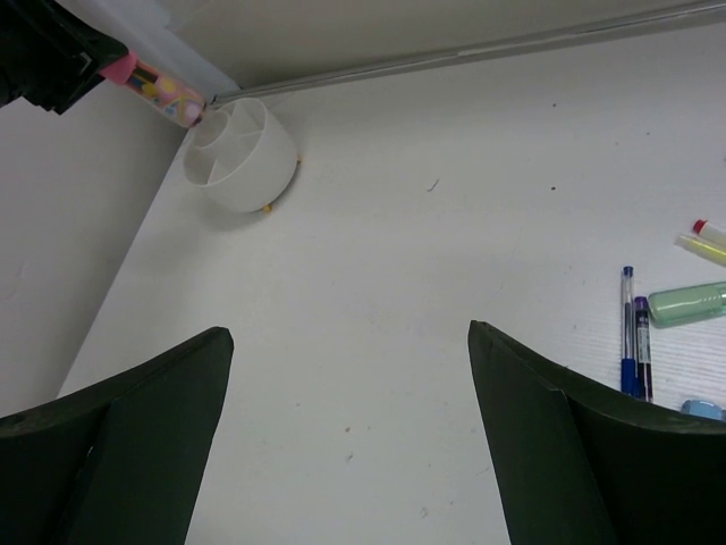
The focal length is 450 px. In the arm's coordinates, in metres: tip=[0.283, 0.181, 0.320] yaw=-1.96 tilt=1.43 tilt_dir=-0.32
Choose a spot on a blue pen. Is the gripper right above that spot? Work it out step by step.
Blue pen: pixel (629, 368)
Spot straight below the gripper: (519, 459)
Error right in the image ≈ 0.100 m
Error up in the image ≈ 0.060 m
Image right, in the arm's axes = (cos(yaw), sin(yaw)) = (cos(-1.96), sin(-1.96)) = (-0.379, -0.925)
Image up, in the arm's axes = (-sin(yaw), cos(yaw)) = (0.925, -0.379)
Move = error right · image right + error up · image up = 0.100 · (-0.379, -0.925) + 0.060 · (0.925, -0.379) = (0.018, -0.115) m
New position = tip + move = (0.283, 0.181) + (0.018, -0.115) = (0.301, 0.066) m
Distance to move = √(0.018² + (-0.115)²) = 0.116 m
Lined up (within 0.02 m)? 0.116 ≥ 0.02, so no
